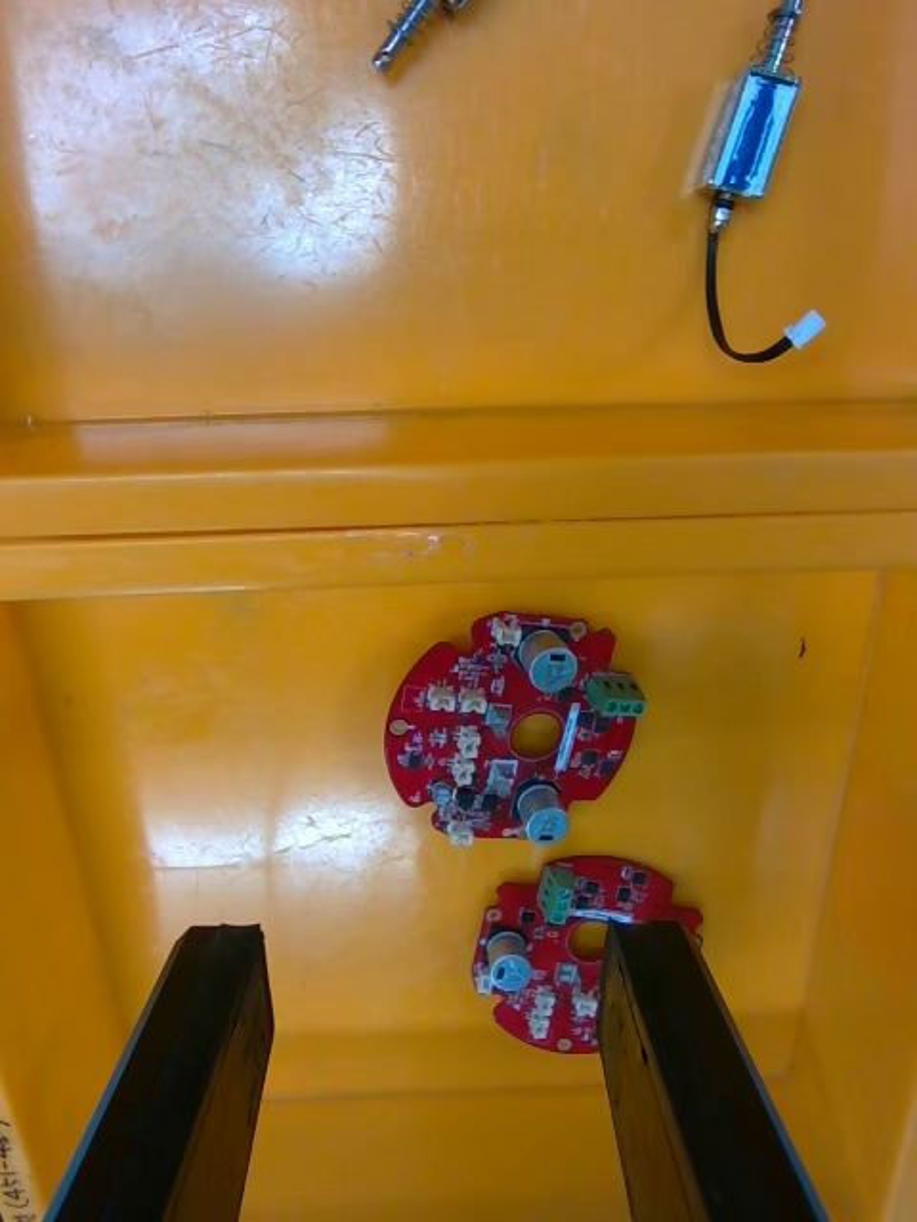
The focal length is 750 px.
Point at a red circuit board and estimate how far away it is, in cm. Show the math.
Location: (562, 999)
Endpoints: (500, 1024), (639, 863)
Span in the image = sqrt((639 - 500)^2 + (1024 - 863)^2) = 213 px
Real span ≈ 9.0 cm
Depth = focal length * real span / span in the image = 750 * 9.0 / 213 = 31.7 cm
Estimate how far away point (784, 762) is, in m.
0.285
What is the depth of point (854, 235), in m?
0.221
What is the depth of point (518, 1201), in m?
0.312
